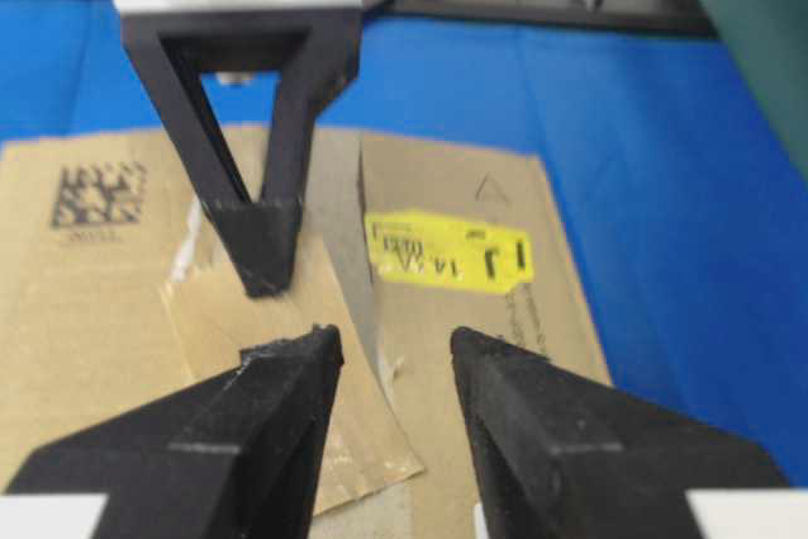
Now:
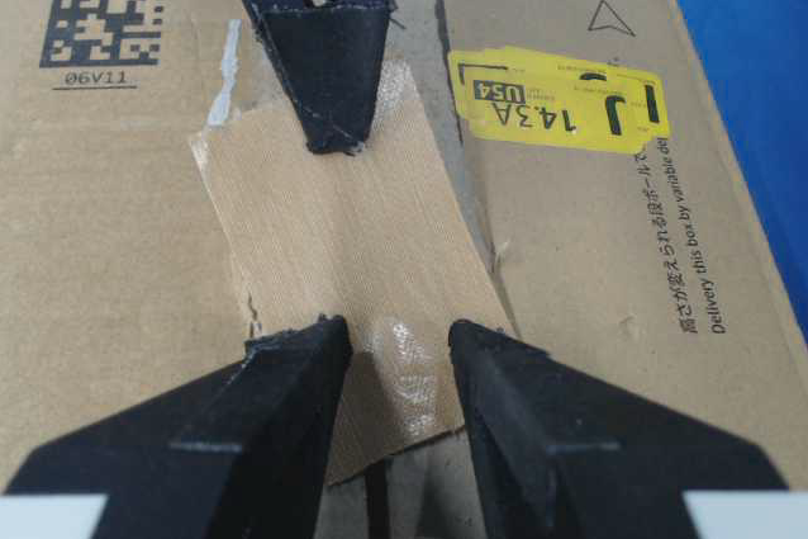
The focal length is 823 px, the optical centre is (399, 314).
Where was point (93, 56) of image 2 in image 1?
[90, 219]
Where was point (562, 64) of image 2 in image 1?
[453, 224]
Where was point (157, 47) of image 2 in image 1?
[140, 210]
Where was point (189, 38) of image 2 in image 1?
[165, 205]
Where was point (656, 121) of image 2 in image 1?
[523, 269]
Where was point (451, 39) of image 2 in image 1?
[368, 205]
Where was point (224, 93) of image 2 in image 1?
[189, 244]
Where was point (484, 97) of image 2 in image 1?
[391, 249]
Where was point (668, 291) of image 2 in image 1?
hidden
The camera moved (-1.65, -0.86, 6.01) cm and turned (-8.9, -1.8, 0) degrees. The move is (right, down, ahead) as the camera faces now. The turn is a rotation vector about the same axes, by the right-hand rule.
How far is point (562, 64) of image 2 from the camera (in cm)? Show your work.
Match in image 1: (453, 224)
Lens distortion: small
Corrected for the turn = (453, 224) rotated by (8.9, 1.8, 0) degrees = (481, 91)
Shift in x = 481 - 562 = -81 px
Pixels from centre = 481 - 399 = 82 px
Depth = (focal length * move right - pixels from centre * move ahead) / shift = (823 * (-1.65) - 82 * 6.01) / (-81) = (-1357.95 - 492.82) / (-81) = -1850.77 / (-81) = 22.8 cm
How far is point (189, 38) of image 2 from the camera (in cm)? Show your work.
Match in image 1: (165, 205)
Lens distortion: small
Corrected for the turn = (165, 205) rotated by (8.9, 1.8, 0) degrees = (185, 73)
Shift in y = 73 - 38 = 35 px
Pixels from centre = 73 - 314 = -241 px
Depth = (focal length * move down - pixels from centre * move ahead) / shift = (823 * (-0.86) - (-241) * 6.01) / 35 = (-707.78 - (-1448.41)) / 35 = 740.63 / 35 = 21.2 cm
